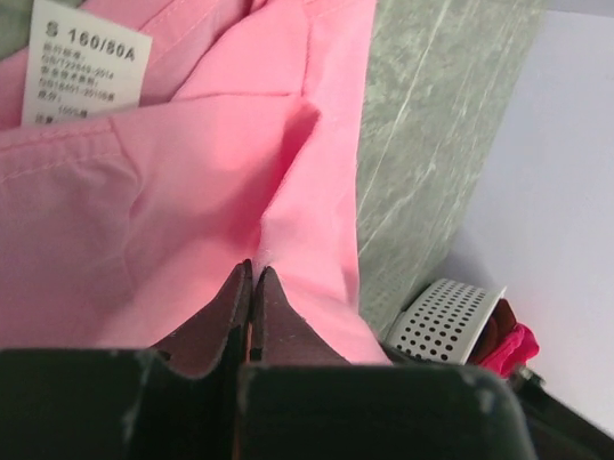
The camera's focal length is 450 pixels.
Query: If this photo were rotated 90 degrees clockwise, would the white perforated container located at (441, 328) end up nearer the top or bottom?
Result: bottom
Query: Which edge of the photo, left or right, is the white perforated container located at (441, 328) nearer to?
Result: right
